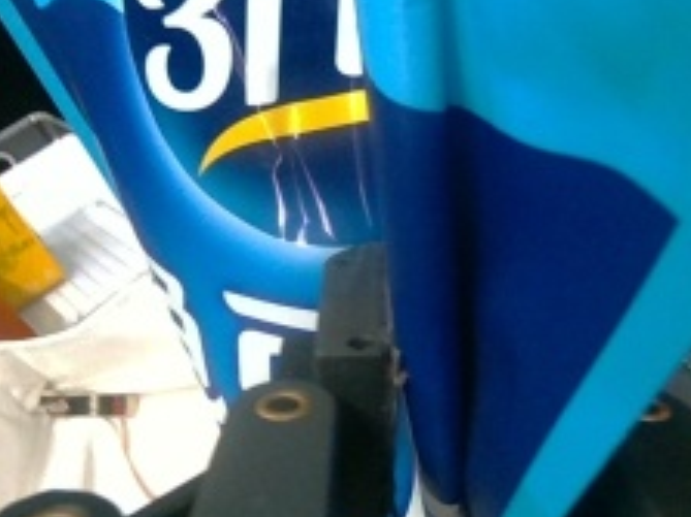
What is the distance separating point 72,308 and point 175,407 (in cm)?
20.5

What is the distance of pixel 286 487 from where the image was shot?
59 mm

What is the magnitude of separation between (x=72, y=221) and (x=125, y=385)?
0.297 meters

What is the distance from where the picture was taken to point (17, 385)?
235 mm

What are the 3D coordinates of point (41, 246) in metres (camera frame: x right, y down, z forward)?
(-0.191, -0.008, 0.426)

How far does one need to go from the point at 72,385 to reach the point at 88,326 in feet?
0.103

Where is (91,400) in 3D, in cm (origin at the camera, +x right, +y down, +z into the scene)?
(-9.3, 5.3, 24.8)

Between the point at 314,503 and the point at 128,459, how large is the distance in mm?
202

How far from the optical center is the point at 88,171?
0.566 metres

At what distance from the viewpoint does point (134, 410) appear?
9.85 inches

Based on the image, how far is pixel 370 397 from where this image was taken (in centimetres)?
7.6

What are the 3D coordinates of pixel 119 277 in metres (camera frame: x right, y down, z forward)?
(-0.144, 0.012, 0.430)

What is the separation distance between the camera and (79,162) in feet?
1.924

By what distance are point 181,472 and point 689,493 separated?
200 millimetres

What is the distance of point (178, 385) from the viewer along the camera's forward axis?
24.6cm

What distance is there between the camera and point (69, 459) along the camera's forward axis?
9.30 inches

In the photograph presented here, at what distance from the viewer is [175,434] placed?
0.239 metres
